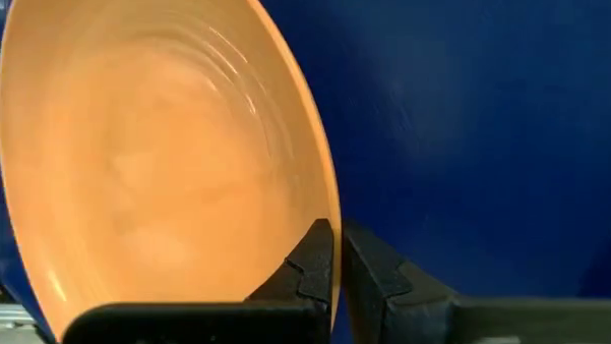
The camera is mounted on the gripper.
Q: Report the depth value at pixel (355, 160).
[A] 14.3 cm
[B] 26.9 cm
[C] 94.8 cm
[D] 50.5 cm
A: A
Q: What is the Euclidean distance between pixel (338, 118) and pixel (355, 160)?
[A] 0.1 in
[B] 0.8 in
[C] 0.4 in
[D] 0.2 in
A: B
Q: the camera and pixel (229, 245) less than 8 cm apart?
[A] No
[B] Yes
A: A
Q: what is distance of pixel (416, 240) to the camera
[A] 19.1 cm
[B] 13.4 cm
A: B
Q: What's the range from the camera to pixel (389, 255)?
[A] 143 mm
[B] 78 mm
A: B
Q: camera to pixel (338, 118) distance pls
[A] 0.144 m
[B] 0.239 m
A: A
